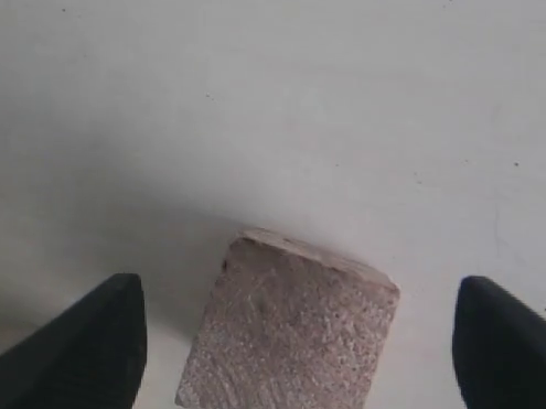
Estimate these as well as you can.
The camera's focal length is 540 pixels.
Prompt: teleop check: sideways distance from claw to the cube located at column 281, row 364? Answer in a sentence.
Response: In the left-right direction, the cube located at column 281, row 364 is displaced from the claw by 0.004 m to the left.

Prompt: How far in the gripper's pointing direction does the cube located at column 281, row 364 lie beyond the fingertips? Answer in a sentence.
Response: Depth-wise, along the approach, the cube located at column 281, row 364 lies in front of the fingers by 0.013 m.

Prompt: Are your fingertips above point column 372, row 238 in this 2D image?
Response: No.

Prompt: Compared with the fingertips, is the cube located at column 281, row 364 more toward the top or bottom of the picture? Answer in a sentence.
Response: The cube located at column 281, row 364 is closer to the bottom edge than the fingertips.

